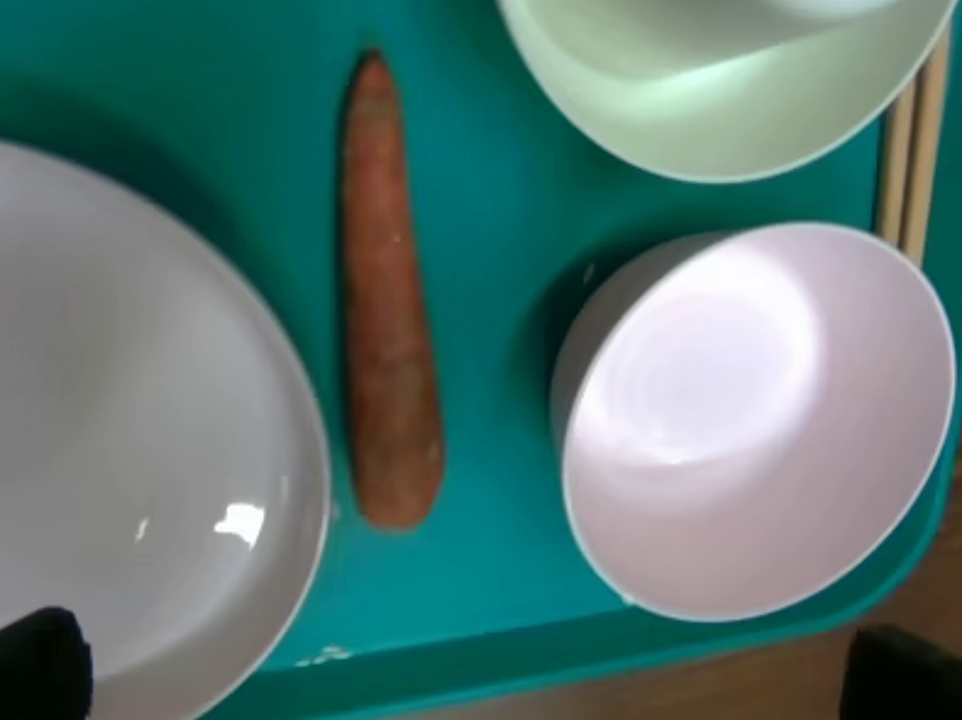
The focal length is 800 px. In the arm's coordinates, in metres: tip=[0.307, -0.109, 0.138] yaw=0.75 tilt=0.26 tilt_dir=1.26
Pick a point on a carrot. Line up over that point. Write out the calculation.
Carrot: pixel (394, 384)
Where the gripper would land: (356, 343)
Gap right in the image ≈ 0.009 m
Gap up in the image ≈ -0.011 m
Image right, in the arm's axes = (cos(yaw), sin(yaw)) = (cos(0.75), sin(0.75)) = (0.732, 0.682)
Image up, in the arm's axes = (-sin(yaw), cos(yaw)) = (-0.682, 0.732)
Move = gap right * image right + gap up * image up = 0.009 * (0.732, 0.682) + (-0.011) * (-0.682, 0.732) = (0.014, -0.002) m
Goal = tip + move = (0.307, -0.109) + (0.014, -0.002) = (0.321, -0.111) m
Distance to move = sqrt(0.014^2 + (-0.002)^2) = 0.014 m
Lined up before moving (within 0.02 m)? 0.014 < 0.02, so yes
